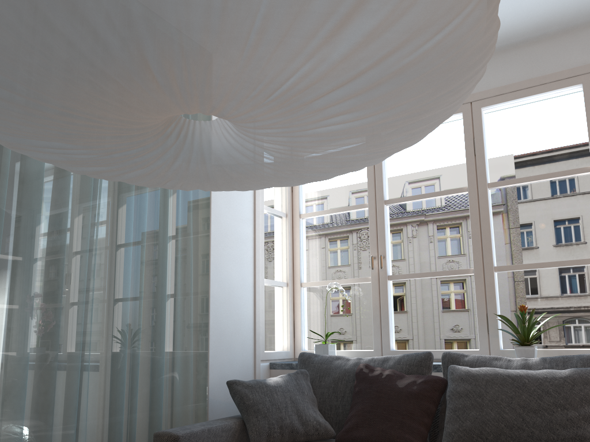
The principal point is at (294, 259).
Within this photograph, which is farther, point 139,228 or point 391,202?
point 391,202

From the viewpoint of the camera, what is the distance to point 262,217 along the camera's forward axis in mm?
3583

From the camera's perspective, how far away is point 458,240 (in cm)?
5848

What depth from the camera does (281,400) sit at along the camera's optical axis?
2643 millimetres

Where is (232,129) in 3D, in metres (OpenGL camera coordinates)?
(-0.16, 0.34, -1.34)

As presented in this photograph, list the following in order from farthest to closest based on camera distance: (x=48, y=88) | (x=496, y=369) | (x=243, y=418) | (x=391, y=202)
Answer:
(x=391, y=202), (x=243, y=418), (x=496, y=369), (x=48, y=88)

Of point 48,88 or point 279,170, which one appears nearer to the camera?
point 48,88

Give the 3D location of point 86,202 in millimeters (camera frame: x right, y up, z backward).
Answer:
(-968, 262, -2362)

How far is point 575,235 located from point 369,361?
186ft

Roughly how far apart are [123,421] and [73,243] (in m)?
0.87

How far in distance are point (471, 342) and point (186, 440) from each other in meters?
58.3

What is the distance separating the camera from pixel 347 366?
2861 mm

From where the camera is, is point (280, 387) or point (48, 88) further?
point (280, 387)

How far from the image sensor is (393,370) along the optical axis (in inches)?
104

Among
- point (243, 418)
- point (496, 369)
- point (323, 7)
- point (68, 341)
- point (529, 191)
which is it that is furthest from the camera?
point (529, 191)

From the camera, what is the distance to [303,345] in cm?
2257

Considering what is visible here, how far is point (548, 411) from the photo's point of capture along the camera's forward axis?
2125mm

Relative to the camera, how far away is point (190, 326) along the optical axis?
2.87m

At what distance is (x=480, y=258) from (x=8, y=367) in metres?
2.59

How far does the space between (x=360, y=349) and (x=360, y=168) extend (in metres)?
63.1

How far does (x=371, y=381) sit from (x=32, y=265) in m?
1.68

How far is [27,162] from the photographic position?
2135 mm

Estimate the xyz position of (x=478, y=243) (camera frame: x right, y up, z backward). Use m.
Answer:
(1.14, 0.10, -3.18)
